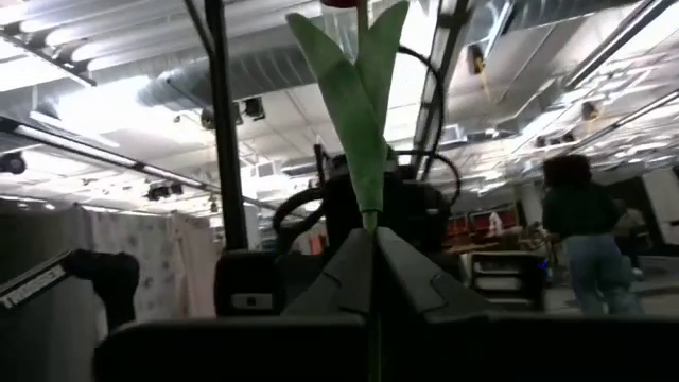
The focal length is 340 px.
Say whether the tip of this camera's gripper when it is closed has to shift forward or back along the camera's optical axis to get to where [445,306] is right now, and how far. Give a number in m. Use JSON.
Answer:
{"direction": "back", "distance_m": 0.049}

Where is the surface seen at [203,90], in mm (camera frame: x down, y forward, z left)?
(-666, 2345, 921)

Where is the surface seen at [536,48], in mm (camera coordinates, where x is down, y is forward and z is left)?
(-1218, 2974, -1731)

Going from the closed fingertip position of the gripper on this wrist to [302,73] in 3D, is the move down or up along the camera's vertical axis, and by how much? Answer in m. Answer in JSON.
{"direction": "up", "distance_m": 0.803}

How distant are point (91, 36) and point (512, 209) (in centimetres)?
461.6

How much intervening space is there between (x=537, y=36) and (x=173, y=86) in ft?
9.45

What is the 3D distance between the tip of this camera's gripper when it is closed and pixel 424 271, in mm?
36

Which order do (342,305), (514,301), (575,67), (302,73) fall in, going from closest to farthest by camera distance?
(342,305)
(514,301)
(302,73)
(575,67)

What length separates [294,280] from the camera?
19.4 centimetres

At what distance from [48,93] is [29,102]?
180 mm

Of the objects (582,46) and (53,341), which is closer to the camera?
(53,341)

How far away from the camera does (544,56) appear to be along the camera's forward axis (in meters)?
3.11

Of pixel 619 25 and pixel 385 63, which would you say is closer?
pixel 385 63

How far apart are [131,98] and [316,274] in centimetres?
263.0

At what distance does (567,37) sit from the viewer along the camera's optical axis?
291.7 cm

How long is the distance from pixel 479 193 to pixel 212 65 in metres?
4.50

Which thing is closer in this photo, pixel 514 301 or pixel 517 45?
pixel 514 301

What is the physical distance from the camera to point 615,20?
281.2cm

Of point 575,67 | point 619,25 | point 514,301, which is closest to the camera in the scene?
point 514,301

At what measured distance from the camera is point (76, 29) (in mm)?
1794

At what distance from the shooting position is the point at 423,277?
71 millimetres

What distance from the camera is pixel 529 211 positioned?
4441mm

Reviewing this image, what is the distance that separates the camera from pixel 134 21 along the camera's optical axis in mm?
1799

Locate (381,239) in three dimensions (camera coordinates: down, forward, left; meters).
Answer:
(0.014, 0.094, -0.012)

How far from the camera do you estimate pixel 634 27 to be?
2.77 metres

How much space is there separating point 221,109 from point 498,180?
4.67m

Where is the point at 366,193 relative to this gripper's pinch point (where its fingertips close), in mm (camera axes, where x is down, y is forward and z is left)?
(-17, 3, 1)
